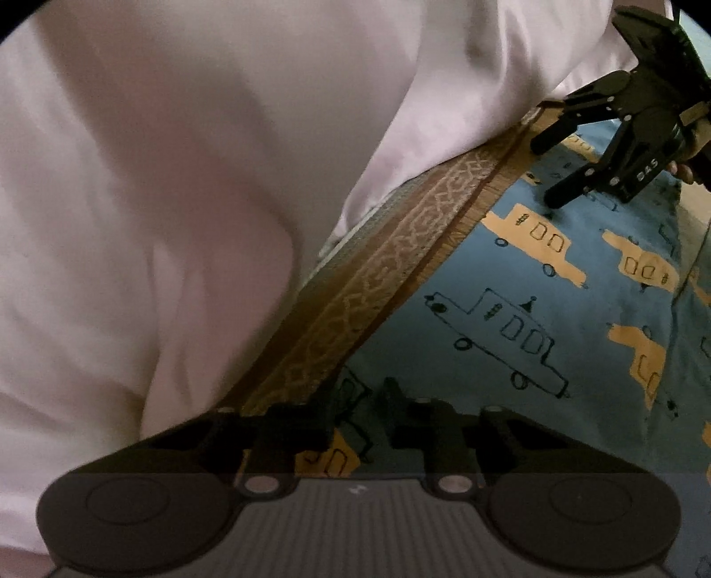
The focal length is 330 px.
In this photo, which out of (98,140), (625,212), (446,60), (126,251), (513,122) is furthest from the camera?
(513,122)

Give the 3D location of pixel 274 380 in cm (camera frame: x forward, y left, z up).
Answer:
(15.4, 4.1, -3.4)

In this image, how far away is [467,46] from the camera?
0.209 meters

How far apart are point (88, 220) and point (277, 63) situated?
109 millimetres

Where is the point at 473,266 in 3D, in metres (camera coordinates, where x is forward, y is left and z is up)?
(0.174, -0.063, 0.024)

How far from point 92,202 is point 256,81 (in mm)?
94

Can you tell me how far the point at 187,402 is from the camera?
14.6 centimetres

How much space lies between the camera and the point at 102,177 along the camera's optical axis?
106 mm

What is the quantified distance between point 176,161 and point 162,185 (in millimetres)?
13

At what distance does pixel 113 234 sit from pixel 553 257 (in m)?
0.238

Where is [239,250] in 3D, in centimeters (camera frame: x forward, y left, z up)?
(13.2, 5.1, 2.5)

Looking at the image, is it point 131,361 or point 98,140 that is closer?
point 98,140

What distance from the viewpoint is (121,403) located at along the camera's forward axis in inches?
5.89

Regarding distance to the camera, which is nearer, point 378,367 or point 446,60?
point 378,367

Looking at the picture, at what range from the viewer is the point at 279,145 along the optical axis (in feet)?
0.339

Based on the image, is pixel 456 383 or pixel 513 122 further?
pixel 513 122

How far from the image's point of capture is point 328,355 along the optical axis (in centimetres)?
15.7

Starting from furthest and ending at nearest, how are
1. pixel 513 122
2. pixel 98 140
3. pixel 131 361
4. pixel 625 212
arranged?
pixel 513 122 → pixel 625 212 → pixel 131 361 → pixel 98 140

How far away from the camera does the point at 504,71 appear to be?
0.231 m

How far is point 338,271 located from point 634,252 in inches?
7.95

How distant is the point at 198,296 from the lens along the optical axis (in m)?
0.141

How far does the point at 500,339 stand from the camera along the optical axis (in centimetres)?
15.1

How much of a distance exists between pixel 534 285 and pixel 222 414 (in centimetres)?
16.2
